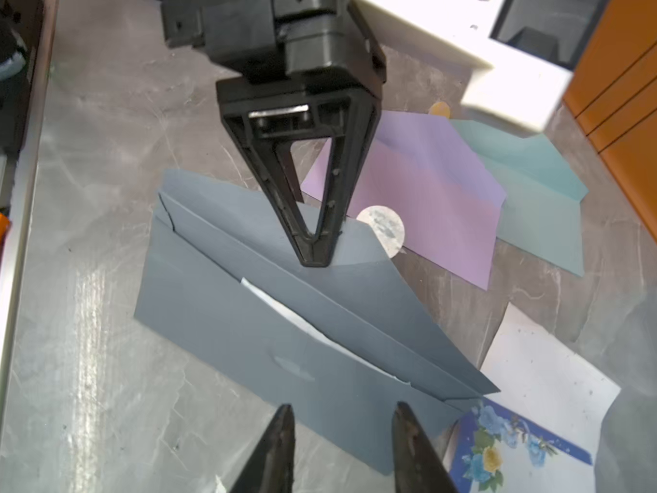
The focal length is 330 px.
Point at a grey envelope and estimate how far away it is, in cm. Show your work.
Pixel: (219, 240)
Opposite edges: (154, 211), (466, 407)
Span in pixels = √((466 - 154)² + (407 - 211)²) = 368 px
Physical span ≈ 21.4 cm
Distance from the camera = focal length × physical span / span in pixels = 330 × 21.4 / 368 = 19.2 cm
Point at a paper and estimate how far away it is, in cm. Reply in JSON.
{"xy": [522, 472], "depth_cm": 27.5}
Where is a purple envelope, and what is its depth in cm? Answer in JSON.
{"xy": [426, 176], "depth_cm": 39.1}
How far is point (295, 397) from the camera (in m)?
0.234
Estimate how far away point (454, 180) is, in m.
0.401
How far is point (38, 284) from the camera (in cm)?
24.2
